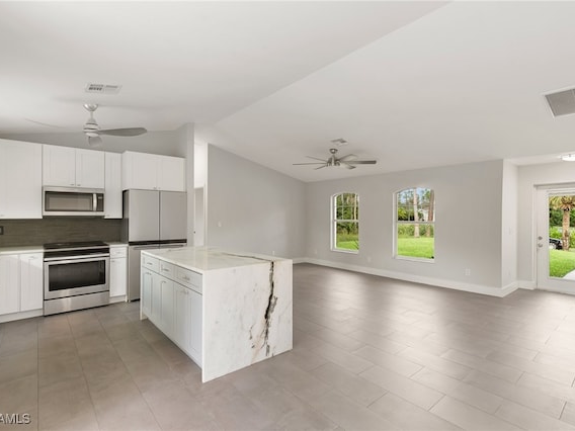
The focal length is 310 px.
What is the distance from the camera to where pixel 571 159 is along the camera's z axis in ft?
16.5

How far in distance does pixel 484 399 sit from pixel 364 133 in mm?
3985

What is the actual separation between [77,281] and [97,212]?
106 centimetres

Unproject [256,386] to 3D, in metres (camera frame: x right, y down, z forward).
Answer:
(-0.25, 1.40, 2.50)

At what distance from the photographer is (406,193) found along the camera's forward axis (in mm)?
6986

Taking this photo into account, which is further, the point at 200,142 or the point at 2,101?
the point at 200,142

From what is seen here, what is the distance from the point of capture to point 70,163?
4.55 metres

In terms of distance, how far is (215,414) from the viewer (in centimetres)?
215

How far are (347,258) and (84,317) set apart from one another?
19.0 ft

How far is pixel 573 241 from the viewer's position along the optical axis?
5696 mm

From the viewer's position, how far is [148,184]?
5.14 m

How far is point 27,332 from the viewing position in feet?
11.7

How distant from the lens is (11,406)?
2.21 m

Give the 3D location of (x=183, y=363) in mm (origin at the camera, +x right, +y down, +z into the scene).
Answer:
(-982, 1402, 2890)

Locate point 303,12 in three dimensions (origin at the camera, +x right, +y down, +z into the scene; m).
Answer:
(0.11, -1.46, 2.20)

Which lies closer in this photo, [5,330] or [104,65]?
[104,65]

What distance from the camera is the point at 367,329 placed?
3.78 metres

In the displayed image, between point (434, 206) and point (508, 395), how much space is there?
4509 millimetres

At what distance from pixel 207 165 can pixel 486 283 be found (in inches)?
249

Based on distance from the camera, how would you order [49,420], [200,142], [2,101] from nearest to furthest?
[49,420]
[2,101]
[200,142]

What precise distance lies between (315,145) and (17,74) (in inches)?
179

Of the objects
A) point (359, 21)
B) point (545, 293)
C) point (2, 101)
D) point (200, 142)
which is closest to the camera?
point (359, 21)

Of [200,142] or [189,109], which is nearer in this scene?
[189,109]
